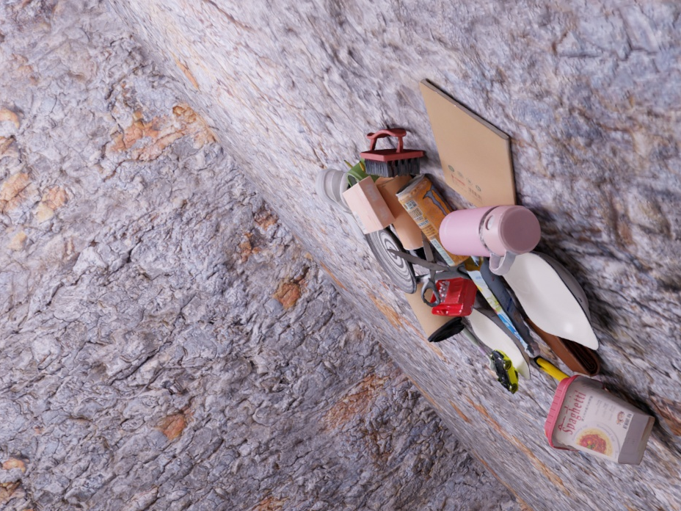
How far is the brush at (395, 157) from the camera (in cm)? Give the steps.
Edge pixels: (359, 153), (425, 153)
Actual size across the line of sight ≈ 9.9 cm
Size in pixels = 425 − 359 = 66 px
Focal length ≈ 670 px
Depth = focal length × actual size / size in pixels = 670 × 9.9 / 66 = 100.5 cm
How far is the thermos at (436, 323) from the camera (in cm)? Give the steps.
Edge pixels: (419, 281), (448, 338)
Actual size across the line of sight ≈ 14.4 cm
Size in pixels = √((448 − 419)² + (338 − 281)²) = 64 px
Depth = focal length × actual size / size in pixels = 670 × 14.4 / 64 = 150.8 cm
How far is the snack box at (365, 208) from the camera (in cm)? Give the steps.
Edge pixels: (356, 183), (381, 229)
Actual size across the line of sight ≈ 8.9 cm
Size in pixels = √((381 − 356)² + (229 − 183)²) = 52 px
Depth = focal length × actual size / size in pixels = 670 × 8.9 / 52 = 114.7 cm
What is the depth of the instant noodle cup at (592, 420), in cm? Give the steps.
Edge pixels: (550, 406), (648, 439)
Actual size across the line of sight ≈ 15.4 cm
Size in pixels = √((648 − 550)² + (439 − 406)²) = 103 px
Depth = focal length × actual size / size in pixels = 670 × 15.4 / 103 = 100.2 cm
